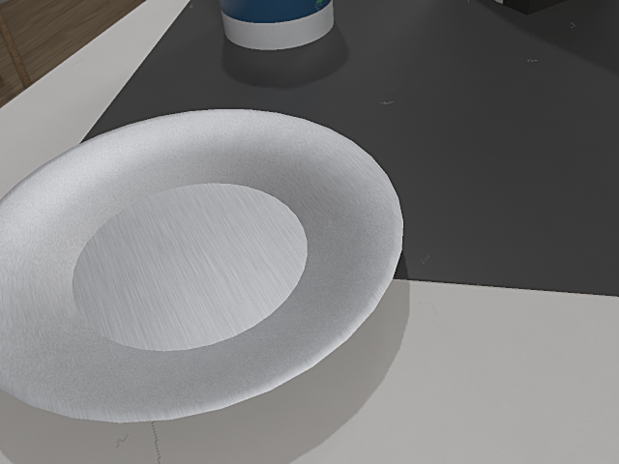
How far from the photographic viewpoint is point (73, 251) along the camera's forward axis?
0.22 meters

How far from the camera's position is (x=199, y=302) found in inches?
7.95

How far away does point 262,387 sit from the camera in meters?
0.16

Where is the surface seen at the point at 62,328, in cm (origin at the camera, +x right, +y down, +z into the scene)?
(-7.6, 3.0, 19.3)

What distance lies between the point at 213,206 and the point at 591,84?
0.18 metres

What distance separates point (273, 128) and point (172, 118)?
1.70 inches

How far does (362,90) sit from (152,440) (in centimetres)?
19.2

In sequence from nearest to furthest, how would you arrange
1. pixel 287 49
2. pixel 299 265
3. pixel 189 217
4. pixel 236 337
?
pixel 236 337 < pixel 299 265 < pixel 189 217 < pixel 287 49

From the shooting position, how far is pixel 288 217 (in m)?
0.23

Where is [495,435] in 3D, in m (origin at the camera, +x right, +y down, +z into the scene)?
(0.049, 0.054, 0.166)

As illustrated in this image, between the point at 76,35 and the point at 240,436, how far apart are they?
2763 mm

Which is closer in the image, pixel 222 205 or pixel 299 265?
pixel 299 265

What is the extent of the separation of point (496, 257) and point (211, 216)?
10.3cm

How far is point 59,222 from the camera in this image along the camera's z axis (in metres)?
0.23

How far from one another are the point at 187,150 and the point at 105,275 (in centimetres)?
6.5

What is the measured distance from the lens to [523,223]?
0.22 m

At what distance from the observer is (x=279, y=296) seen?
7.92 inches

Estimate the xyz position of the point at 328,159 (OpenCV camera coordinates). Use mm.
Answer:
(7, -27, 236)

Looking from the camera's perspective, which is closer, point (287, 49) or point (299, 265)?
point (299, 265)

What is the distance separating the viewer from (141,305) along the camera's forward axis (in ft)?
0.67

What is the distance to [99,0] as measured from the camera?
9.443 ft

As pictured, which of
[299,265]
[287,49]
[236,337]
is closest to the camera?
[236,337]

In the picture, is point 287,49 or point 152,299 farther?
point 287,49
